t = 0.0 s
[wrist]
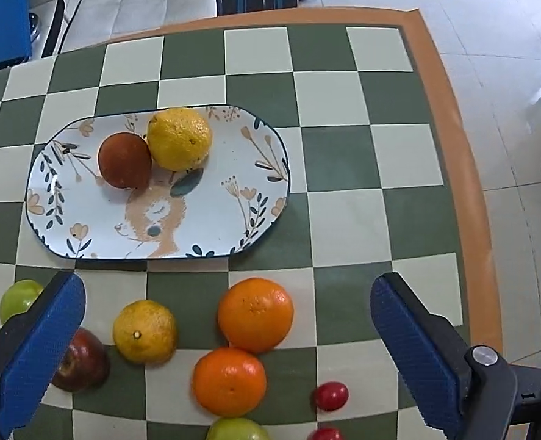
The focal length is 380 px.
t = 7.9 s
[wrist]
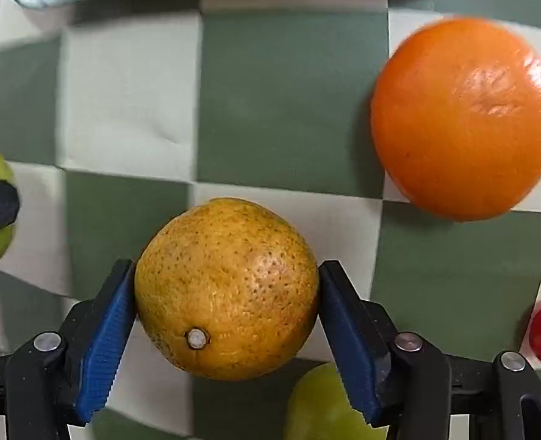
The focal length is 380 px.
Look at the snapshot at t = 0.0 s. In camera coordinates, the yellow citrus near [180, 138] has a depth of 321mm.
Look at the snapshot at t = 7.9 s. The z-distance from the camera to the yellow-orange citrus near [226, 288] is 88mm.
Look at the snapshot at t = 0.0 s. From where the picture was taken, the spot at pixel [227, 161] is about 375mm away.
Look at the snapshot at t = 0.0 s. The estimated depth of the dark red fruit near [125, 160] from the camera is 324mm.
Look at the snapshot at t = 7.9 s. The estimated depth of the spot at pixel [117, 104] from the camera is 160mm.
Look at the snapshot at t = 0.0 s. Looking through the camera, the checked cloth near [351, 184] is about 379mm away.
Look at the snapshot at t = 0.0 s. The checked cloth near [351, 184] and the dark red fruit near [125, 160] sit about 224mm from each other.
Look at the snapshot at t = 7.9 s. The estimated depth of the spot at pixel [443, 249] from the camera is 140mm.
